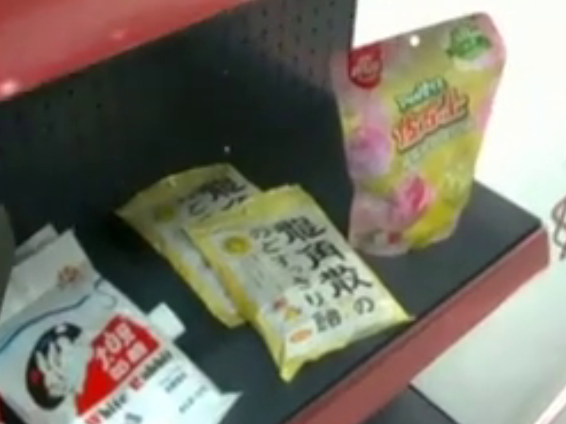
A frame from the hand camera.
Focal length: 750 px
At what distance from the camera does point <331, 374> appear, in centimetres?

approx. 60.7 centimetres

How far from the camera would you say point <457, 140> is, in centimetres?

approx. 68.9 centimetres

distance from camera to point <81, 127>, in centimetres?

approx. 67.0 centimetres

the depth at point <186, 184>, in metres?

approx. 0.755 metres

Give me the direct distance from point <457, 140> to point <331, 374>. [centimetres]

approx. 24.1 centimetres

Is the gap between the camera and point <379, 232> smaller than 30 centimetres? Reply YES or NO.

NO

